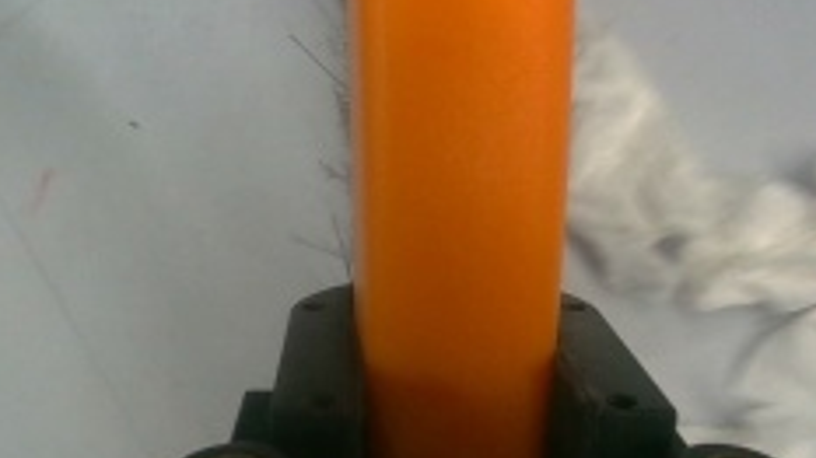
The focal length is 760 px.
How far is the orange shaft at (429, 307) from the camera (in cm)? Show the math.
Actual size ~ 2.3 cm
Endpoints: (355, 307), (558, 307)
Size in the image = 558 - 355 = 203 px
Distance = focal length * actual size / size in the image = 760 * 2.3 / 203 = 8.6 cm
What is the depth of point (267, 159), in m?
0.174
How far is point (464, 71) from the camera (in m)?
0.076
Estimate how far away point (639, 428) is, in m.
0.075
